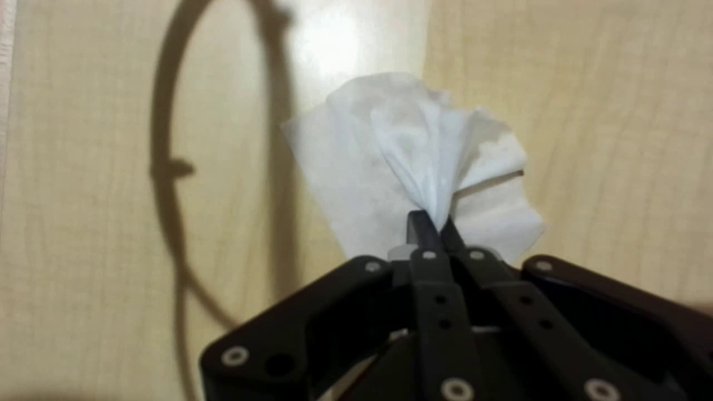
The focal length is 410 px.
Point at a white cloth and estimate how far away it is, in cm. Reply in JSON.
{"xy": [356, 172], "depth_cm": 17.2}
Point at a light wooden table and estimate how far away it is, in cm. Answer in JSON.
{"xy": [624, 139], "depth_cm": 16.5}
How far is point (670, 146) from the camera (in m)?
0.16
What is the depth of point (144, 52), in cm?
18.3
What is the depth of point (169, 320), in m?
0.19
